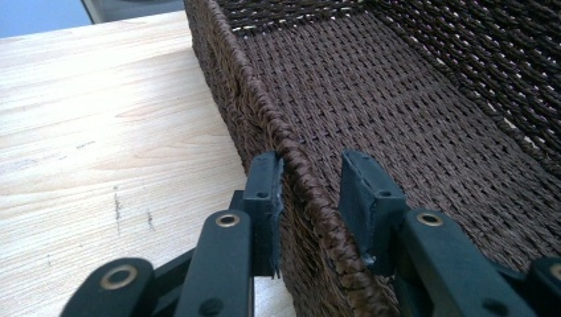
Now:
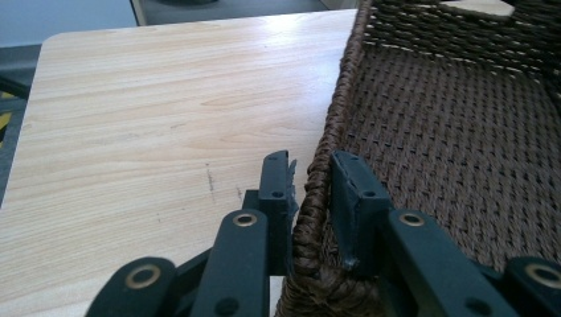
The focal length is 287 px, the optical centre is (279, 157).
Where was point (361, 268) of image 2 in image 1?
on the gripper
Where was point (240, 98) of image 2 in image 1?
[161, 105]
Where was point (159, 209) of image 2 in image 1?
[51, 249]
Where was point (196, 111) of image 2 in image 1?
[109, 125]
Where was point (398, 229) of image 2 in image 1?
on the gripper
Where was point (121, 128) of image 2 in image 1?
[16, 154]
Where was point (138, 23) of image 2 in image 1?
[93, 23]
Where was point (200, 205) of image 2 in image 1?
[101, 239]
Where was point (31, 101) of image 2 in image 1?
out of view
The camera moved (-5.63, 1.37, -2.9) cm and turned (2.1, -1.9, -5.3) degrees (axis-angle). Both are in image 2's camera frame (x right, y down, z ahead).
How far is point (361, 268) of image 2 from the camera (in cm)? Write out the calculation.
Match in image 1: it moves with the camera, so can't triangulate
Depth ≈ 8.1 cm
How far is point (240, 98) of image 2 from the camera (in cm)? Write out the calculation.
Match in image 1: (161, 105)
Lens distortion: small
Corrected for the turn = (161, 105) rotated by (-2.1, 1.9, 5.3) degrees = (177, 106)
Shift in x = 177 - 240 = -63 px
Pixels from centre = 177 - 279 = -102 px
Depth = (focal length × move right - pixels from centre × move ahead) / shift = (287 × (-5.63) - (-102) × (-2.9)) / (-63) = (-1615.81 - 295.8) / (-63) = -1911.61 / (-63) = 30.3 cm
